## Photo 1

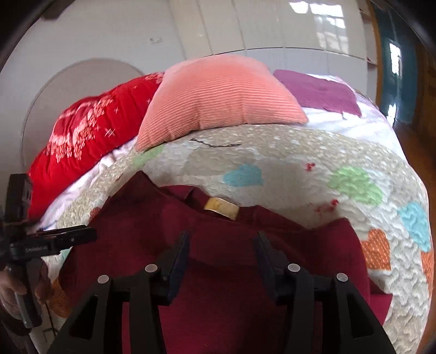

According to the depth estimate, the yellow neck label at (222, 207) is 0.207 m from the camera.
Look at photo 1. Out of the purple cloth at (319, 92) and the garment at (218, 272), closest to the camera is the garment.
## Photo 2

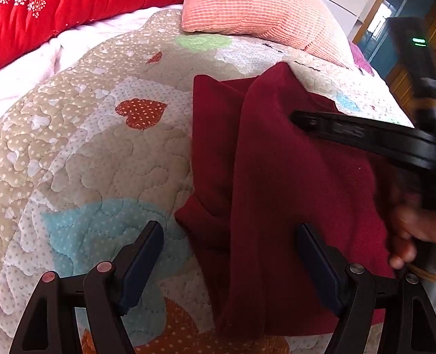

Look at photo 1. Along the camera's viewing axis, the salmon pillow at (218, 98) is 0.312 m out.
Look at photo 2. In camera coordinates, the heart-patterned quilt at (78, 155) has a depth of 0.131 m.
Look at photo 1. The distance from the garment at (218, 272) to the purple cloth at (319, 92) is 0.578 m.
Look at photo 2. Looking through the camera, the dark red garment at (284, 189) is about 0.126 m away.
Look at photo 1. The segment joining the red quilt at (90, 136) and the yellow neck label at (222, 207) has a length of 0.499 m.
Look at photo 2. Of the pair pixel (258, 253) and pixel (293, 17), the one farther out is pixel (293, 17).
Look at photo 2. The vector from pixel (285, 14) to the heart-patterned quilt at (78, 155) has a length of 0.383 m.
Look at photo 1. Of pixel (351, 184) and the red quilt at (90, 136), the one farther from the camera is the red quilt at (90, 136).
